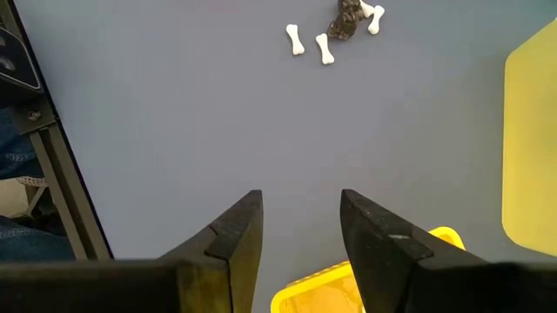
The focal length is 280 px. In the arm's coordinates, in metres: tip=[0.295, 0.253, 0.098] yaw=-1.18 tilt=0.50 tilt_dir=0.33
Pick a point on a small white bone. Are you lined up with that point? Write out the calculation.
Small white bone: at (298, 50)
Where the gripper would land: (287, 201)
Error right in the image ≈ 0.010 m
Error up in the image ≈ 0.118 m
Image right, in the arm's axes = (cos(yaw), sin(yaw)) = (cos(-1.18), sin(-1.18)) = (0.381, -0.925)
Image up, in the arm's axes = (-sin(yaw), cos(yaw)) = (0.925, 0.381)
Move = error right × image right + error up × image up = 0.010 × (0.381, -0.925) + 0.118 × (0.925, 0.381) = (0.113, 0.036) m
Target = tip + move = (0.295, 0.253) + (0.113, 0.036) = (0.408, 0.289) m
Length of the move = √(0.113² + 0.036²) = 0.119 m
Lined up (within 0.02 m)? 0.119 ≥ 0.02, so no
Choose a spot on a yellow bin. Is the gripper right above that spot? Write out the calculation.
Yellow bin: at (324, 292)
Where the gripper would land: (287, 201)
Error right in the image ≈ 0.026 m
Error up in the image ≈ -0.065 m
Image right, in the arm's axes = (cos(yaw), sin(yaw)) = (cos(-1.18), sin(-1.18)) = (0.381, -0.925)
Image up, in the arm's axes = (-sin(yaw), cos(yaw)) = (0.925, 0.381)
Move = error right × image right + error up × image up = 0.026 × (0.381, -0.925) + (-0.065) × (0.925, 0.381) = (-0.050, -0.049) m
Target = tip + move = (0.295, 0.253) + (-0.050, -0.049) = (0.245, 0.204) m
Length of the move = √((-0.050)² + (-0.049)²) = 0.070 m
Lined up (within 0.02 m)? 0.070 ≥ 0.02, so no
